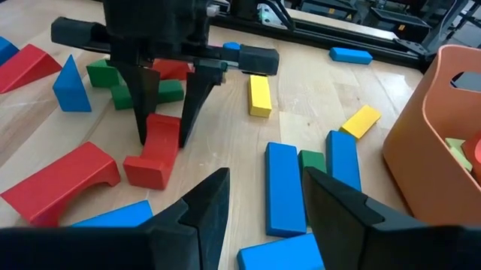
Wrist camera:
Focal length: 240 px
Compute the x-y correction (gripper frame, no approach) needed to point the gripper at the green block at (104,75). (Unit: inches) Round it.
left 6 and up 1
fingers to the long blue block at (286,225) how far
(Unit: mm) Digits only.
98
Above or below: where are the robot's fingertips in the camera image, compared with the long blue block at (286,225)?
Above
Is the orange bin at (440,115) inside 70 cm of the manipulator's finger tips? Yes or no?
Yes
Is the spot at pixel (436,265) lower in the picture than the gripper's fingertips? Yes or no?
Yes
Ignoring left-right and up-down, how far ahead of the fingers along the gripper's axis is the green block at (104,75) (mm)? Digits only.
177
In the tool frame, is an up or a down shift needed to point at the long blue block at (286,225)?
down
